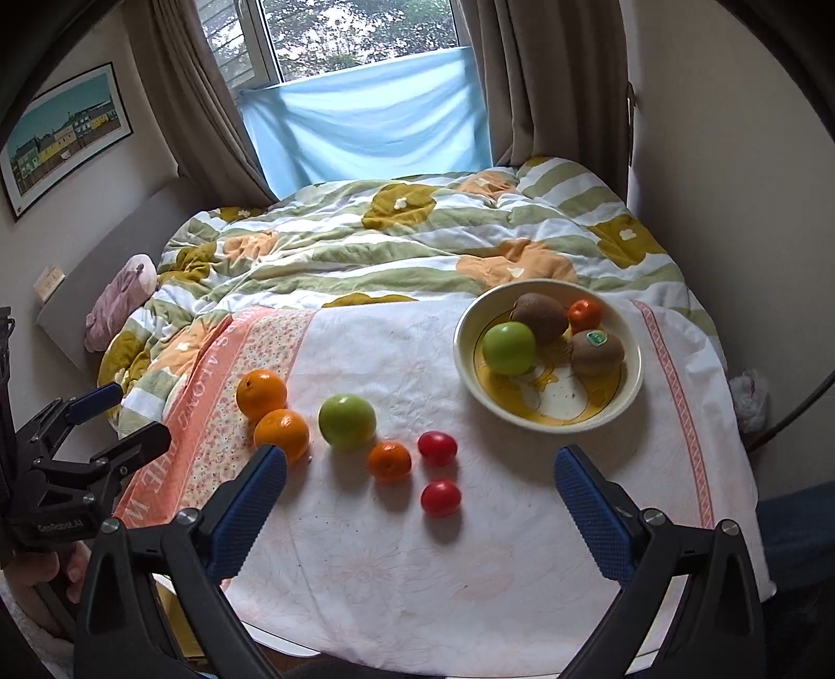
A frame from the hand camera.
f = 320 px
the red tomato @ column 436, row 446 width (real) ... 0.03 meters
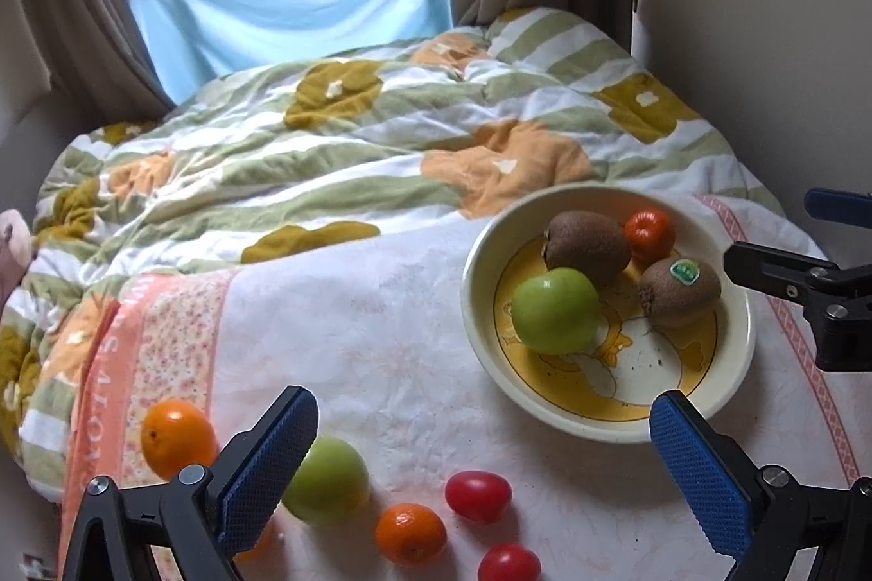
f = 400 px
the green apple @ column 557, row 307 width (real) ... 0.05 meters
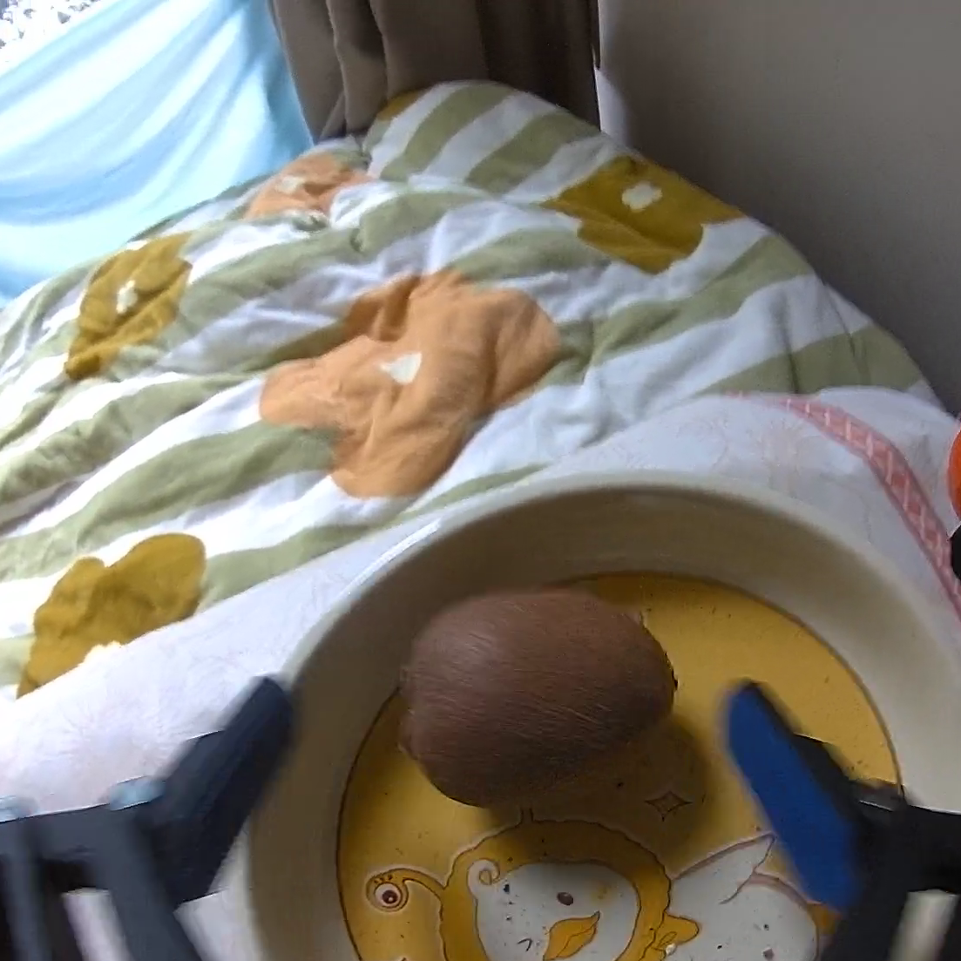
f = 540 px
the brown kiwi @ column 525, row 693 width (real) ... 0.06 meters
